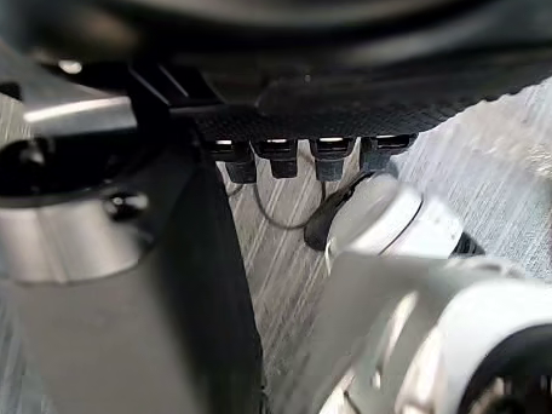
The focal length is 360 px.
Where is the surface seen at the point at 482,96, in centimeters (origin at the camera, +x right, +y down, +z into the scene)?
(3.5, -1.9, 6.2)

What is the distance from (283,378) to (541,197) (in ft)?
1.741

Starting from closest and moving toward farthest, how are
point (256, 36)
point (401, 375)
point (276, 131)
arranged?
point (256, 36)
point (276, 131)
point (401, 375)

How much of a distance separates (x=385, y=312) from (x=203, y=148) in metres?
0.133

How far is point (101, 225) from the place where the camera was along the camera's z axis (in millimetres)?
43

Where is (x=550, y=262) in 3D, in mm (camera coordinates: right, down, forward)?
(440, 87, 551)

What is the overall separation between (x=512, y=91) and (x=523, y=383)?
3.29 inches

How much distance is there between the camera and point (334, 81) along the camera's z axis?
55 millimetres

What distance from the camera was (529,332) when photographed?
0.111 metres

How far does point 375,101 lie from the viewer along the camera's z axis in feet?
0.201

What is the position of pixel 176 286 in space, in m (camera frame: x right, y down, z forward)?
(-0.013, 0.011, 0.049)

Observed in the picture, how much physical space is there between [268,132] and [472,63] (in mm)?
46

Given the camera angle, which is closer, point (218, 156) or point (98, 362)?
point (98, 362)

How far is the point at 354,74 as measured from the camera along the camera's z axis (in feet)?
0.173

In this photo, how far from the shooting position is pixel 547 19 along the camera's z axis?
4.5 centimetres

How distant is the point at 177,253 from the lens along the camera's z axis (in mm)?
50

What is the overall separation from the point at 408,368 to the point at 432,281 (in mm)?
45

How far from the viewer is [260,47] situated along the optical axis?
49 millimetres

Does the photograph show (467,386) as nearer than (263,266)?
Yes

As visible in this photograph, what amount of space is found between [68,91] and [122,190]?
18 mm

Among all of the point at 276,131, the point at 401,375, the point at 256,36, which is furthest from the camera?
the point at 401,375

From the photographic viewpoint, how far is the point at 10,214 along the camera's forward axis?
4.2cm

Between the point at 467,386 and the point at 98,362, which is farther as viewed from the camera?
the point at 467,386
